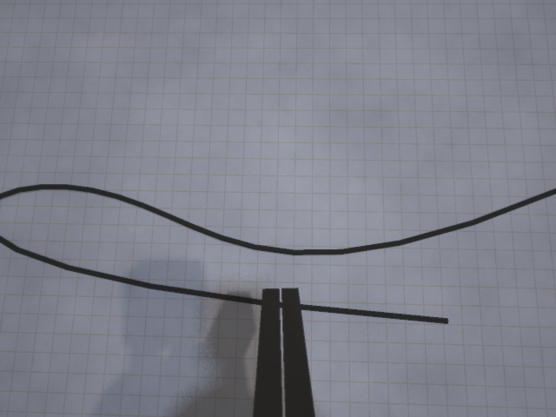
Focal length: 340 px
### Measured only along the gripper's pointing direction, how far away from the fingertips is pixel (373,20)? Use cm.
14.5

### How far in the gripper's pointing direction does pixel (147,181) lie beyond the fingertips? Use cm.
10.5

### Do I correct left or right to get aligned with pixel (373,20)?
right

